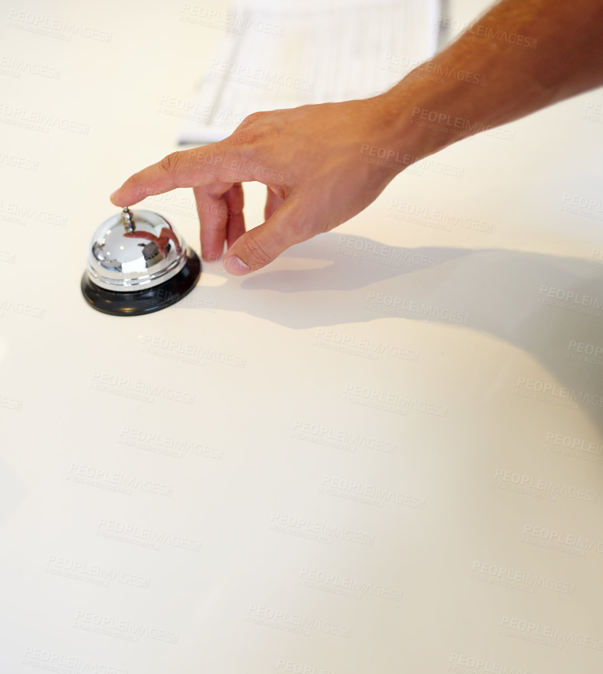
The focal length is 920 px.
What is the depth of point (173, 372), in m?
0.613
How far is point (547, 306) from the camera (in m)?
0.655
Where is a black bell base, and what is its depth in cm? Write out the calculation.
Location: (144, 296)
Edges: (89, 304), (197, 280)
Size in the image = sqrt((197 - 89)^2 + (304 - 280)^2) = 111 px
True size: about 7.9 cm
Depth = focal length * true size / size in the image = 920 * 7.9 / 111 = 65.5 cm
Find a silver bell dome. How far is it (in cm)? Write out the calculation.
Location: (135, 252)
Edges: (88, 263), (183, 240)
Size in the image = sqrt((183 - 88)^2 + (263 - 240)^2) = 98 px
True size: about 6.9 cm
Depth = focal length * true size / size in the image = 920 * 6.9 / 98 = 64.8 cm
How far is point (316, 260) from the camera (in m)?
0.694
